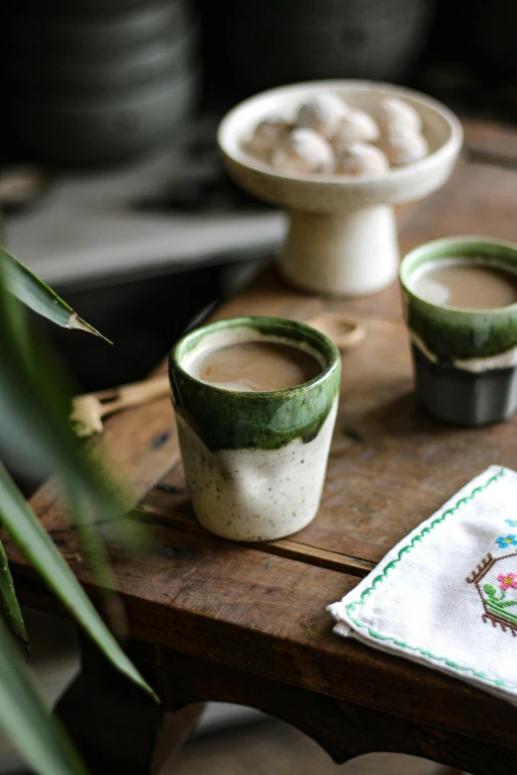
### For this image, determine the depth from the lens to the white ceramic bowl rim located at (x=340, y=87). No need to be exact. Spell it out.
Eighty-four centimetres

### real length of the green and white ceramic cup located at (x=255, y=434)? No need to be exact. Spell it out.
Ten centimetres

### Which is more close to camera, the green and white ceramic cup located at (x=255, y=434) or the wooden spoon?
The green and white ceramic cup

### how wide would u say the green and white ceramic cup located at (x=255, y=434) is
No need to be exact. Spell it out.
Seven centimetres

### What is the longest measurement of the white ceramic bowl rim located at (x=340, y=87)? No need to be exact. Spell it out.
Fourteen centimetres

